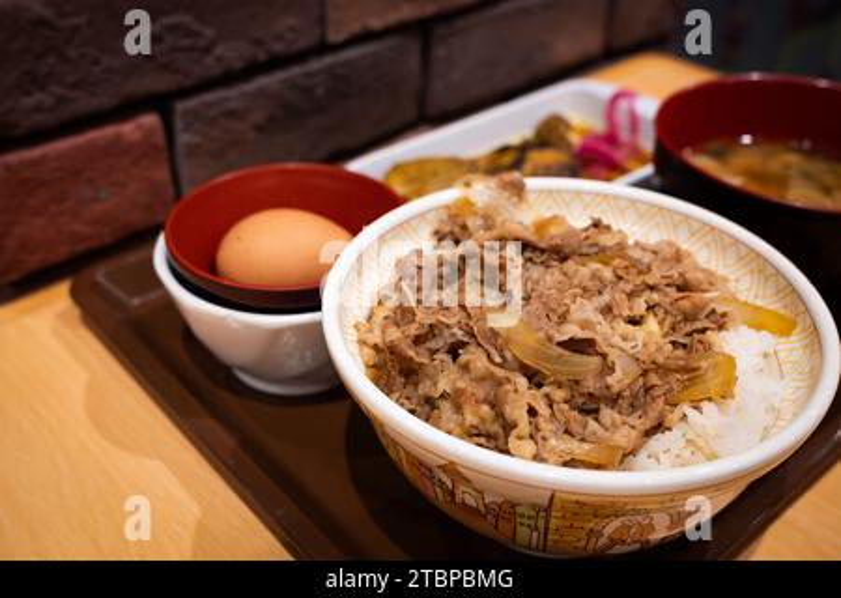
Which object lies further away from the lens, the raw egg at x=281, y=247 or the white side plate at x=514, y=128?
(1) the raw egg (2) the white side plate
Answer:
2
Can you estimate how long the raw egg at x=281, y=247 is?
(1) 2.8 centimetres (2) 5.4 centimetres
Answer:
2
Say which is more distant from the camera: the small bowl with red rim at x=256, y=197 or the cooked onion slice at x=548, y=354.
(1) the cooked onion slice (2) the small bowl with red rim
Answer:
2
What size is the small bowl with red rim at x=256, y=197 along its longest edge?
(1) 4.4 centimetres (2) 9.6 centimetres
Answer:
2
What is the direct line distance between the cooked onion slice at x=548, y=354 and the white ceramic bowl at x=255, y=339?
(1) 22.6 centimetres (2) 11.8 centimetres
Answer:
2
